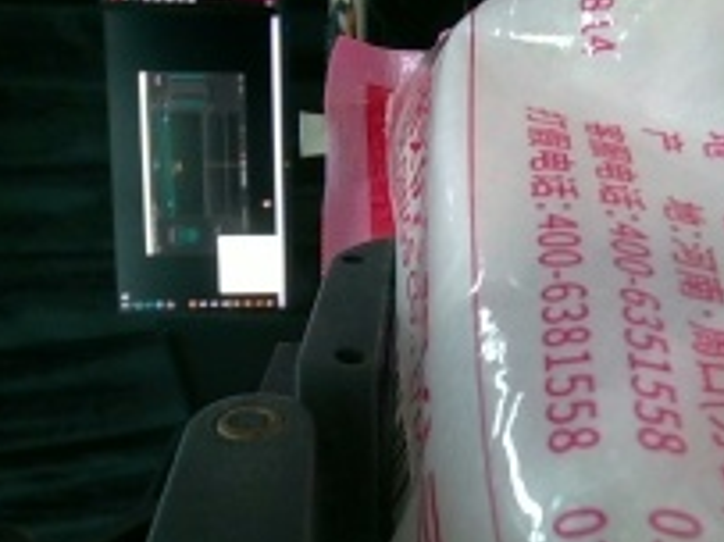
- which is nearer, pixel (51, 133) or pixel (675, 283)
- Pixel (675, 283) is closest.
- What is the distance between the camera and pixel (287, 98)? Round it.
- Approximately 2.0 m.
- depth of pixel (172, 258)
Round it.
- It's 2.1 m away.
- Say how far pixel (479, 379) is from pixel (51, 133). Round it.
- Around 2.5 m, point to point.
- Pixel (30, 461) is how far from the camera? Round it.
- Around 2.5 m.
